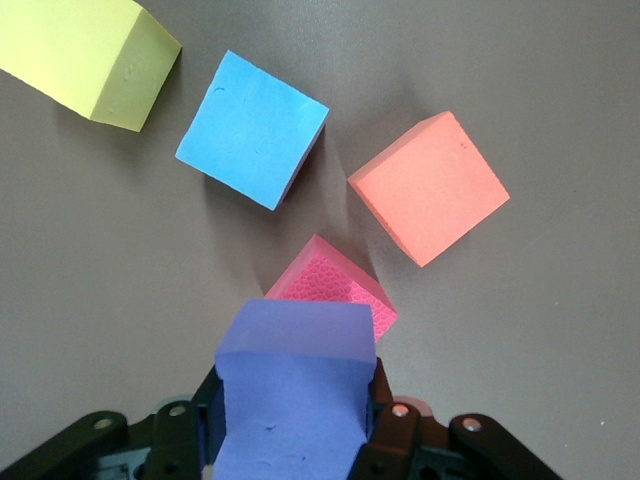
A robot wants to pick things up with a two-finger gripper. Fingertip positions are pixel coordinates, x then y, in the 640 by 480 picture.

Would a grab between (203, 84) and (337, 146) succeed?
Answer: Yes

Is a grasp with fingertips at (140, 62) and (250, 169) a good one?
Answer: No

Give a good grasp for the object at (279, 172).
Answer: [[197, 103], [318, 171]]

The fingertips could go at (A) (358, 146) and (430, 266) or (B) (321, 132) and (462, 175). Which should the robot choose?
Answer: A

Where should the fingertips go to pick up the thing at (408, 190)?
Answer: [[376, 131], [464, 239]]

